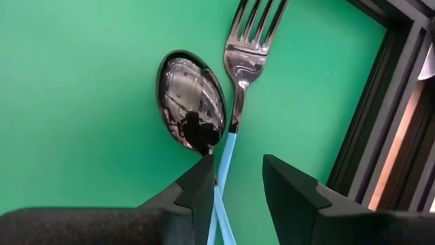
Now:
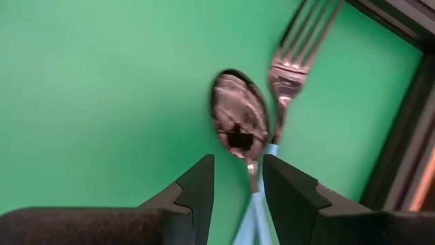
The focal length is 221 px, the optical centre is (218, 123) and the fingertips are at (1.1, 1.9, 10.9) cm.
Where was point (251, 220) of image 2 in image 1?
[214, 215]
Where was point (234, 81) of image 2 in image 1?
[187, 66]
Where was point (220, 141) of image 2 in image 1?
[172, 133]
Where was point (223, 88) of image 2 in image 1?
[175, 74]
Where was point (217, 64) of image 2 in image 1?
[168, 45]
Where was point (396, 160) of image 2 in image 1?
[361, 143]
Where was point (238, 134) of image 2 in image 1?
[197, 124]
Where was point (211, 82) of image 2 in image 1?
[160, 66]
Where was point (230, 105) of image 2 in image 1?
[183, 92]
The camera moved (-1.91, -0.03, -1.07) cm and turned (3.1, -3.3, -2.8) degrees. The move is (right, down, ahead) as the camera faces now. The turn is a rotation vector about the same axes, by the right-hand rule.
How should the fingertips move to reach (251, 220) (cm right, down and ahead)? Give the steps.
Same point in image 1: (214, 215)
Lens distortion: small
Without the rotation = (214, 215) rotated by (-3.1, 3.3, 2.8) degrees = (222, 229)
Parallax in x = 222 - 251 = -29 px
Pixels from centre = 222 - 218 = 4 px
Depth = (focal length × move right - pixels from centre × move ahead) / parallax = (221 × (-1.91) - 4 × (-1.07)) / (-29) = (-422.11 - (-4.28)) / (-29) = -417.83 / (-29) = 14.4 cm
Right of the camera = (x - centre x) × depth / focal length = (251 - 218) × 14.4 / 221 = 2.2 cm
Down from the camera = (y - centre y) × depth / focal length = (220 - 123) × 14.4 / 221 = 6.3 cm
From the fingertips = (right, down, depth) - fingertips = (2.2, 6.3, 14.4) - (1.1, 1.9, 10.9) = (1.1, 4.4, 3.5) cm
Is that point where the fingertips would close? no
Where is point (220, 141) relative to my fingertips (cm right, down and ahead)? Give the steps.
Same point in image 1: (172, 133)
Lens distortion: small
Without the rotation = (172, 133) rotated by (-3.1, 3.3, 2.8) degrees = (184, 143)
Parallax in x = 184 - 220 = -36 px
Pixels from centre = 184 - 218 = -34 px
Depth = (focal length × move right - pixels from centre × move ahead) / parallax = (221 × (-1.91) - (-34) × (-1.07)) / (-36) = (-422.11 - 36.38) / (-36) = -458.49 / (-36) = 12.7 cm
Right of the camera = (x - centre x) × depth / focal length = (220 - 218) × 12.7 / 221 = 0.1 cm
Down from the camera = (y - centre y) × depth / focal length = (141 - 123) × 12.7 / 221 = 1.0 cm
From the fingertips = (right, down, depth) - fingertips = (0.1, 1.0, 12.7) - (1.1, 1.9, 10.9) = (-1.0, -0.9, 1.8) cm
Is that point where the fingertips would close? no
